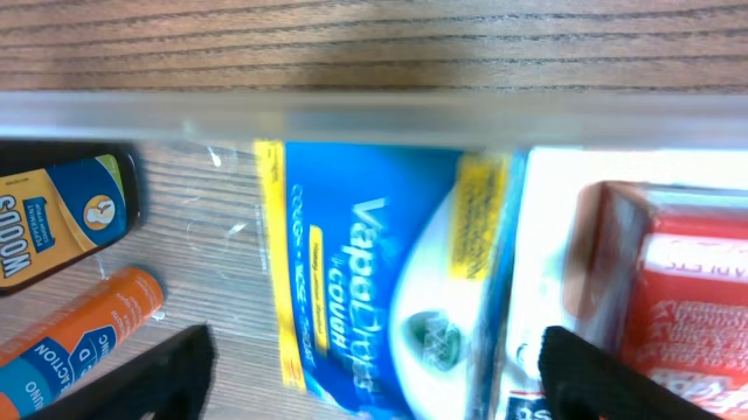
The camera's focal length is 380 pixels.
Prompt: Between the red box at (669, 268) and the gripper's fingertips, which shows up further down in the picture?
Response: In the picture, the gripper's fingertips appear further down.

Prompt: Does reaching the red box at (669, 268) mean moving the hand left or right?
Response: I'm going with right.

